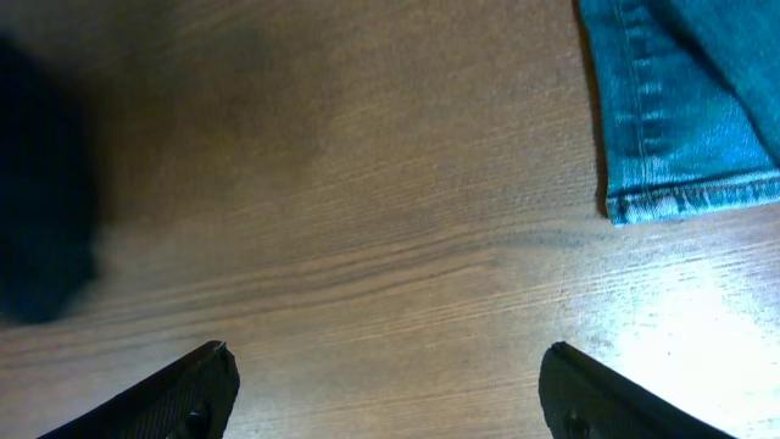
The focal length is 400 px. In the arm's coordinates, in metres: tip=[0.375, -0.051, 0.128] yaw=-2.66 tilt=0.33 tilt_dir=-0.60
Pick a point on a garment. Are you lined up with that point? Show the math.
Garment: at (686, 53)
Where the gripper would land: (424, 246)
Gap right in the picture ≈ 0.121 m
Gap up in the picture ≈ 0.099 m
Picture right, in the arm's axes = (cos(yaw), sin(yaw)) = (cos(-2.66), sin(-2.66)) = (-0.886, -0.463)
Picture up, in the arm's axes = (-sin(yaw), cos(yaw)) = (0.463, -0.886)
Move = gap right · picture right + gap up · picture up = 0.121 · (-0.886, -0.463) + 0.099 · (0.463, -0.886) = (-0.061, -0.144) m
Goal = tip + move = (0.375, -0.051) + (-0.061, -0.144) = (0.314, -0.195) m
Length of the move = √((-0.061)² + (-0.144)²) = 0.156 m
Lined up (within 0.02 m)? 0.156 ≥ 0.02, so no
